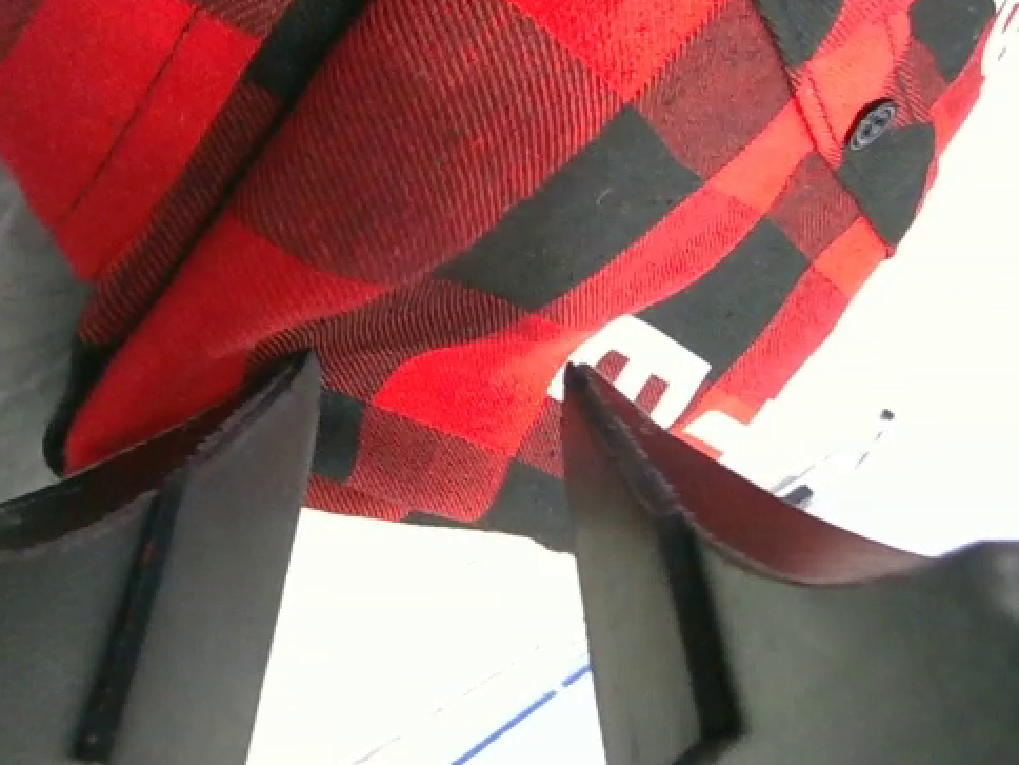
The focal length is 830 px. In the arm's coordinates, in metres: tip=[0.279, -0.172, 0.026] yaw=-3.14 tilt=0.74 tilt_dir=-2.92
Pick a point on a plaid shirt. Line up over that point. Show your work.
Plaid shirt: at (413, 72)
Where the gripper would land: (431, 375)
Offset right in the picture ≈ -0.011 m
Offset up in the picture ≈ 0.069 m
Picture right, in the arm's axes = (cos(yaw), sin(yaw)) = (cos(-3.14), sin(-3.14)) = (-1.000, -0.002)
Picture up, in the arm's axes = (-sin(yaw), cos(yaw)) = (0.002, -1.000)
Move = offset right × picture right + offset up × picture up = -0.011 × (-1.000, -0.002) + 0.069 × (0.002, -1.000) = (0.011, -0.069) m
New position = tip + move = (0.279, -0.172) + (0.011, -0.069) = (0.290, -0.241) m
Distance to move = √(0.011² + (-0.069)²) = 0.070 m
Lined up already (within 0.02 m)? 0.070 ≥ 0.02, so no
